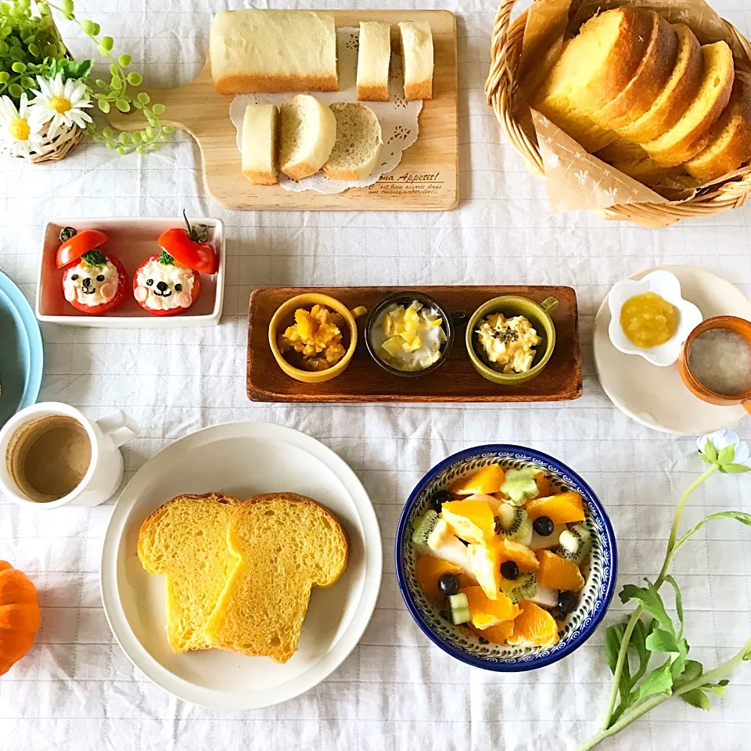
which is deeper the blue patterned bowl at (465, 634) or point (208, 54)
point (208, 54)
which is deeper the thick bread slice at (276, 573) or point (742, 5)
point (742, 5)
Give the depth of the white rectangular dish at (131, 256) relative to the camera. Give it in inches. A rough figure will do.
36
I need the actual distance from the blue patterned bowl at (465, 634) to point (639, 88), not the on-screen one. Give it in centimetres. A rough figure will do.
45
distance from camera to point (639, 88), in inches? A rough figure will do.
32
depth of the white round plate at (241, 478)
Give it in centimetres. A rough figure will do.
87
